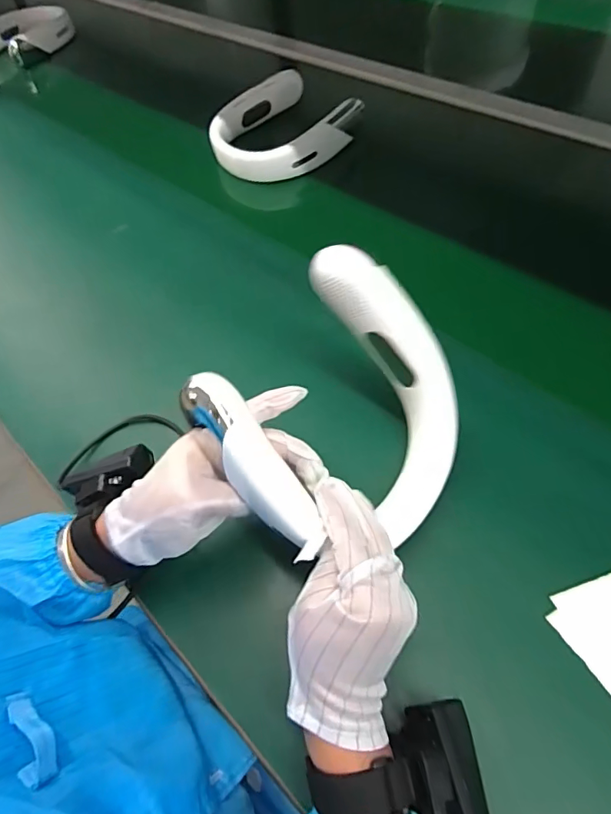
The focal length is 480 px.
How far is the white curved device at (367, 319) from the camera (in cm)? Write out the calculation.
Opposite edges: (351, 246), (295, 560)
Real size ≈ 23.4 cm
Size in pixels = √((351 - 295)² + (560 - 246)²) = 319 px
Depth = focal length · real size / size in pixels = 480 · 23.4 / 319 = 35.2 cm
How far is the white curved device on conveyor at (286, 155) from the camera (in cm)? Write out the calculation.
Opposite edges: (230, 174), (358, 99)
Real size ≈ 22.2 cm
Size in pixels = √((358 - 230)² + (174 - 99)²) = 148 px
Depth = focal length · real size / size in pixels = 480 · 22.2 / 148 = 72.0 cm
